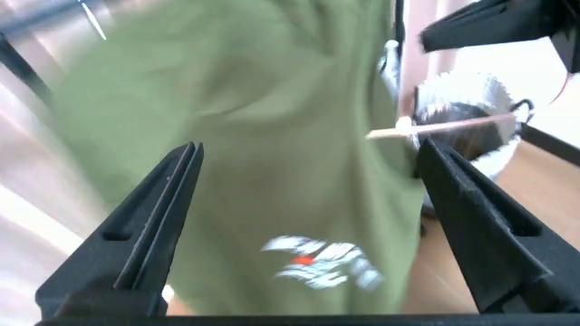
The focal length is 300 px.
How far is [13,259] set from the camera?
780 mm

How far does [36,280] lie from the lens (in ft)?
2.813

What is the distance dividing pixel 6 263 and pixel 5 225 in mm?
146

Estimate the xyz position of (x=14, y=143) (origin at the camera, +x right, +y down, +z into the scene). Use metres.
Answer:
(-0.593, -0.041, 0.624)

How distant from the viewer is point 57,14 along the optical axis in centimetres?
38.4

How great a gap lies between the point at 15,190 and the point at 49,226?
5.79 inches

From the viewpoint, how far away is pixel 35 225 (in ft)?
2.487

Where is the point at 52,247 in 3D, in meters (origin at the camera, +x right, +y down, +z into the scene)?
(-0.675, 0.245, 0.822)

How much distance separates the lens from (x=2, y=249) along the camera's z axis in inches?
29.46

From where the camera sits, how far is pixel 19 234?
2.461ft

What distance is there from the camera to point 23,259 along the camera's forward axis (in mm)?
797

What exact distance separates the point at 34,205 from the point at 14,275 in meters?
0.262

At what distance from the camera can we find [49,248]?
0.820 meters

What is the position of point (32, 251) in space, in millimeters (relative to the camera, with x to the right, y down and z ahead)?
(-711, 248, 797)

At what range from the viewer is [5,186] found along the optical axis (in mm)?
665

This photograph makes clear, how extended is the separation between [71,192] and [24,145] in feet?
0.579
